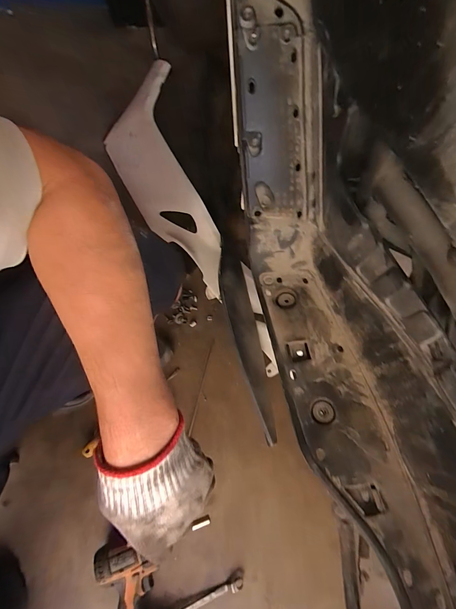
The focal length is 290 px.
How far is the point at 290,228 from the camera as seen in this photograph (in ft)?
1.383

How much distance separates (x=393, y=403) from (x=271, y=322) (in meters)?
0.174

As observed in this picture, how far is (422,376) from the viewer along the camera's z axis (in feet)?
0.937

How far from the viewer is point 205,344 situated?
70.3cm

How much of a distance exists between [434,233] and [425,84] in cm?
12.2

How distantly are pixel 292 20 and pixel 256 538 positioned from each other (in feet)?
2.771

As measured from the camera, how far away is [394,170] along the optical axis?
289 mm

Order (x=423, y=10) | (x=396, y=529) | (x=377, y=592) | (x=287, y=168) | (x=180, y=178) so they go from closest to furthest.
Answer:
(x=423, y=10) < (x=396, y=529) < (x=287, y=168) < (x=377, y=592) < (x=180, y=178)

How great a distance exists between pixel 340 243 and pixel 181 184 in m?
0.524

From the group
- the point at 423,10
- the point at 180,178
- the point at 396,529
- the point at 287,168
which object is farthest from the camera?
the point at 180,178

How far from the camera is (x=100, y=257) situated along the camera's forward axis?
22.6cm

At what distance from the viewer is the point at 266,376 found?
0.636 metres

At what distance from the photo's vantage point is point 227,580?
1.823 feet

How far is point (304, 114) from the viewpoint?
0.374m

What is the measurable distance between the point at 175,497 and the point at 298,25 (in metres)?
0.500

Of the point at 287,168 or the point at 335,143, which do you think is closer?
the point at 335,143

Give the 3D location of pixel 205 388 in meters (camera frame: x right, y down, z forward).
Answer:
(-0.052, 0.193, 0.674)

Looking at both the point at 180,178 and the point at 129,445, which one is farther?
the point at 180,178

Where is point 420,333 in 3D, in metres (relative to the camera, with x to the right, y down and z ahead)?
(0.193, 0.029, 0.292)

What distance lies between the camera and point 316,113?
0.366 metres

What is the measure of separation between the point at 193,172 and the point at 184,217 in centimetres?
18.7

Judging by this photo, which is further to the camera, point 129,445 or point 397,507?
point 397,507

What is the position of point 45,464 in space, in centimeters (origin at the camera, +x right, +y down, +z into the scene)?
(-38.2, 33.4, 61.0)
